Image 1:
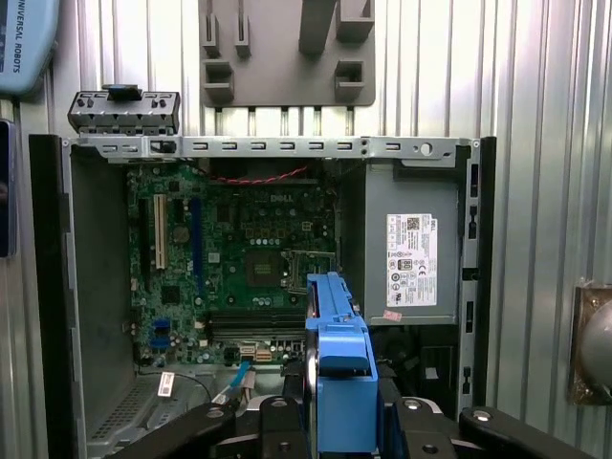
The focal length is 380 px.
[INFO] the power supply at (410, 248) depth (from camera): 31 cm
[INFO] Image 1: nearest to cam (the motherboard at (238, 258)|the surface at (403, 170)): the surface at (403, 170)
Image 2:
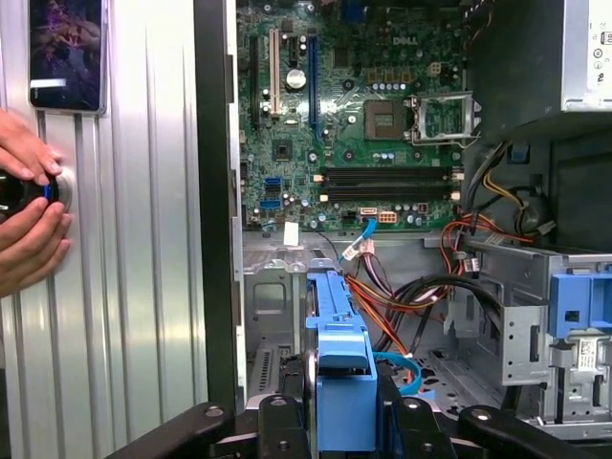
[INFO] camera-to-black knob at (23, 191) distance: 37 cm
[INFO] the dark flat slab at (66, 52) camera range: 39 cm
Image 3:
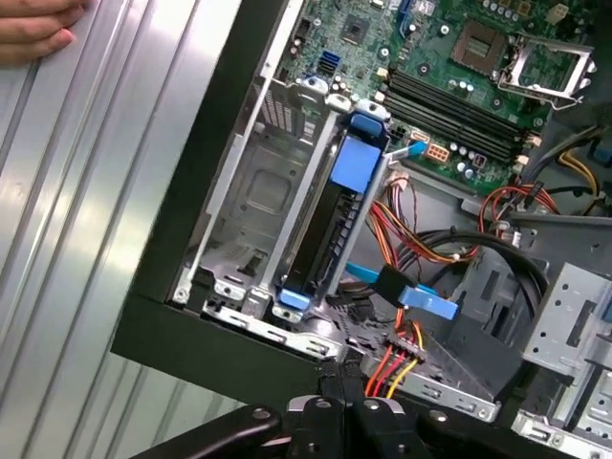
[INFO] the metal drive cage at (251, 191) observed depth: 36 cm
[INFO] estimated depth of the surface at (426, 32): 34 cm
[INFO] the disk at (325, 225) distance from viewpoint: 22 cm
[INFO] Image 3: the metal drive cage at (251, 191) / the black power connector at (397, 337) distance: 21 cm
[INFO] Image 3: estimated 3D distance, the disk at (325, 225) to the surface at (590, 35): 33 cm
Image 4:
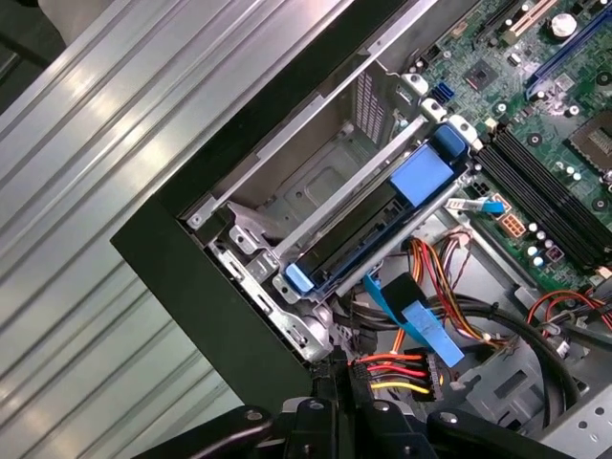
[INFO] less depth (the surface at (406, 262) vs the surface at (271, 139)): the surface at (271, 139)
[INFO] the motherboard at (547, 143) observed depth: 32 cm
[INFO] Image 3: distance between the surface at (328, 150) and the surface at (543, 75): 26 cm
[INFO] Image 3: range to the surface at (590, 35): 34 cm
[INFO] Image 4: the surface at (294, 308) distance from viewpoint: 20 cm
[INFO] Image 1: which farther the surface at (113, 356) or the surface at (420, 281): the surface at (113, 356)
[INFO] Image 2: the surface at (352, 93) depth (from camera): 40 cm
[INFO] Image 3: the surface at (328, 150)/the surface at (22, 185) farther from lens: the surface at (22, 185)
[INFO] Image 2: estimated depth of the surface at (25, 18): 40 cm
